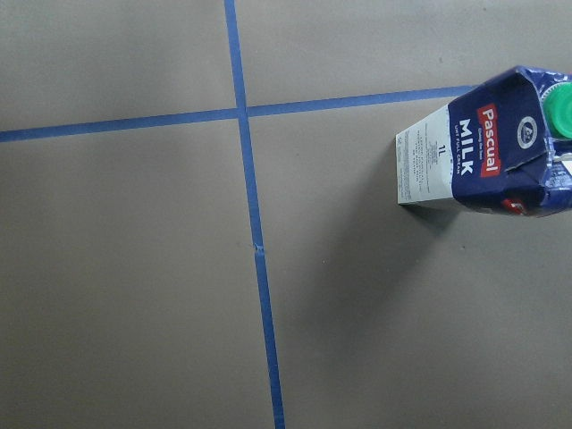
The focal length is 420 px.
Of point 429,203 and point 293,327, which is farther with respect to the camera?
point 293,327

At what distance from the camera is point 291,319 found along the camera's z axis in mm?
406

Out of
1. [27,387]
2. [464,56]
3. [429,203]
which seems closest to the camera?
[429,203]

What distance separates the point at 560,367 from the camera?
429 mm

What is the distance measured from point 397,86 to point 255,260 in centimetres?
22.3

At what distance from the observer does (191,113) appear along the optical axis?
39.8cm

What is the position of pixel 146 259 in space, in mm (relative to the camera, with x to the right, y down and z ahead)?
(-133, 41, 395)

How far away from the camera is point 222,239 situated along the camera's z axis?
401 millimetres

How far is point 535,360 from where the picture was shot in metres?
0.427

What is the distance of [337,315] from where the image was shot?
16.14 inches

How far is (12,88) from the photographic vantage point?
385mm

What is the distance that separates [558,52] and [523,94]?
0.262m

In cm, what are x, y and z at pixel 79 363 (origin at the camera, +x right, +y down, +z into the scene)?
(-19.4, 13.7, 38.9)

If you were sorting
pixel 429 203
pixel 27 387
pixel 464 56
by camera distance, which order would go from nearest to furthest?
pixel 429 203 < pixel 27 387 < pixel 464 56

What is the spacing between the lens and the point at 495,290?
42.3 cm

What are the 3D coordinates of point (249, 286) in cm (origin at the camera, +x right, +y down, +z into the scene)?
(-3.5, 6.7, 40.3)

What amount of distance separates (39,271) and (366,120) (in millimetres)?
343

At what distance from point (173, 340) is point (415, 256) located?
0.249 m

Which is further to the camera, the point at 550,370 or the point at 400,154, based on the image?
the point at 550,370

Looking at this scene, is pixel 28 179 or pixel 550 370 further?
pixel 550 370

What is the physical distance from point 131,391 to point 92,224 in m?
0.162

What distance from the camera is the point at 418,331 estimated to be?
41.7 centimetres

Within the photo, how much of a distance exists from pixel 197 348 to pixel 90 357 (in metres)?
0.100
